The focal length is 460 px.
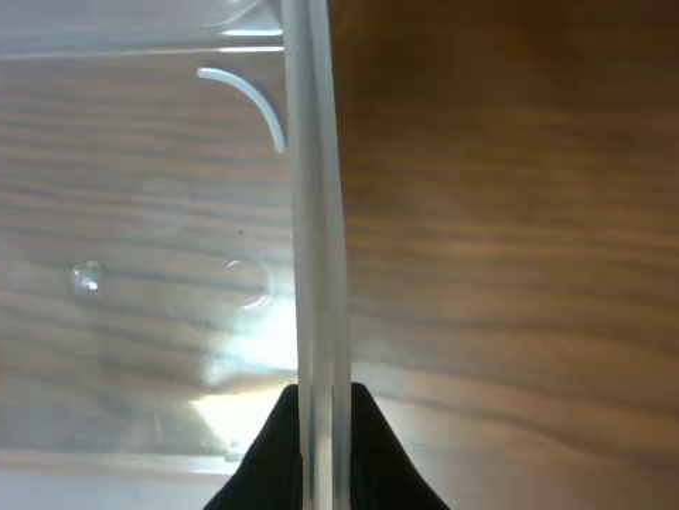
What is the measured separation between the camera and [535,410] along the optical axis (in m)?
0.173

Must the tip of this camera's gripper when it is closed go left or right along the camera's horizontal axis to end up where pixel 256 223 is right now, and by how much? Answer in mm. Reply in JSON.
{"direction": "left", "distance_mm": 25}

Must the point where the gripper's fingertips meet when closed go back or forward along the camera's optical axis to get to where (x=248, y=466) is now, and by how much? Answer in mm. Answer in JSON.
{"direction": "back", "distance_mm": 32}

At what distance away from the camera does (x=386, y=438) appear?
0.237ft

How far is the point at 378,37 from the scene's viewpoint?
14.6cm

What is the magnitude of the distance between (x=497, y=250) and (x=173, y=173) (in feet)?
0.381

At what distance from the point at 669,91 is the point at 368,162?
96 mm

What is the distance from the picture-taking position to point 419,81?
0.149 m

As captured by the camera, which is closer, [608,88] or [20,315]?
[608,88]

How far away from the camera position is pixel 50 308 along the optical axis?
0.567ft

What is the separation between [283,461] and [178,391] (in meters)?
0.128

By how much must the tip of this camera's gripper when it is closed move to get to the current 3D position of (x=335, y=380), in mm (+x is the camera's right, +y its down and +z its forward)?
(3, 13, 78)

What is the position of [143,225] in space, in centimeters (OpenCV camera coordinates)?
(-7.1, -1.1, 16.4)

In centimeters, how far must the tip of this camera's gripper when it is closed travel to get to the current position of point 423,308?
8.1

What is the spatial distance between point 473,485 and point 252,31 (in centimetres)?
18.4

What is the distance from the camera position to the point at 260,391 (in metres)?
0.176

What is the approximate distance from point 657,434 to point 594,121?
11.7 cm

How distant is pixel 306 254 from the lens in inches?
6.40

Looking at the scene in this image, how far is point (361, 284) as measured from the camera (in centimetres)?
16.5

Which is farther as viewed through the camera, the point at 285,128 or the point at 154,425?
the point at 154,425

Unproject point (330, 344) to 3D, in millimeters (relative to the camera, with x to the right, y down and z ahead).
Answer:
(-4, 33, 170)

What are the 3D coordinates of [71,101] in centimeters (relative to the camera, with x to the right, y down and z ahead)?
(-9.4, -5.4, 15.5)

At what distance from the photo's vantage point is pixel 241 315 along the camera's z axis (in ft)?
0.556

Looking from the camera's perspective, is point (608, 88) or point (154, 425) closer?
point (608, 88)
